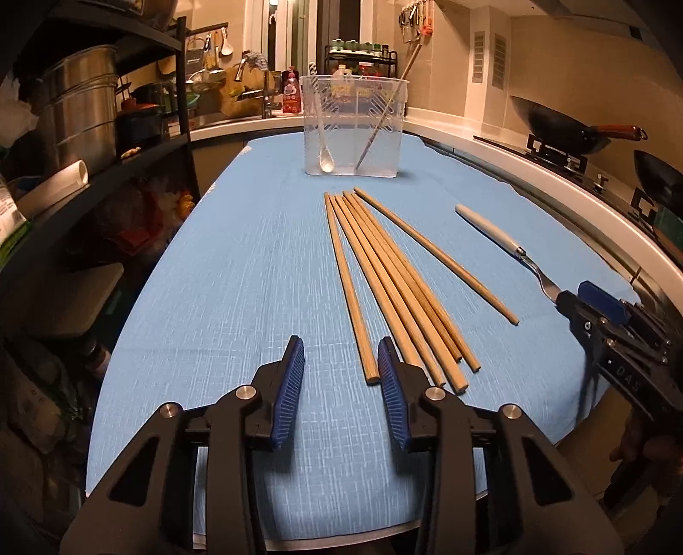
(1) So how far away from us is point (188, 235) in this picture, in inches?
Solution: 8.8
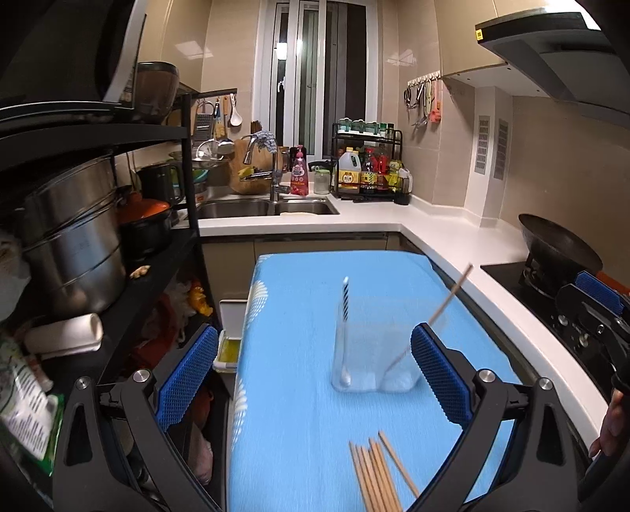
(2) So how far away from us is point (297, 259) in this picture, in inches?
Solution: 29.2
